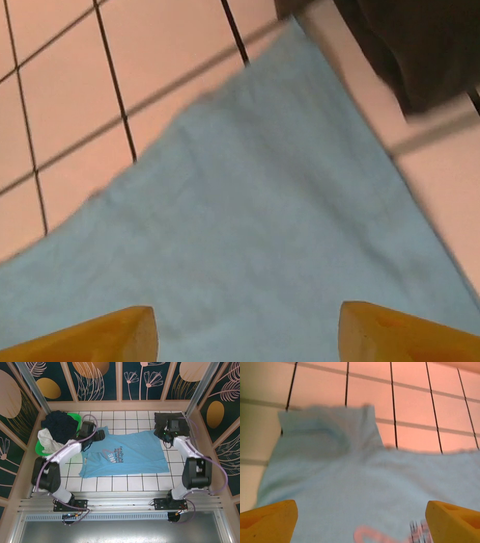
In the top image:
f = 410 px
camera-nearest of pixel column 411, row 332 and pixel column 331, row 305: Pixel column 411, row 332.
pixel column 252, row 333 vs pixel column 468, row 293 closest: Pixel column 468, row 293.
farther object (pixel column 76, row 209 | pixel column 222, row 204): Pixel column 76, row 209.
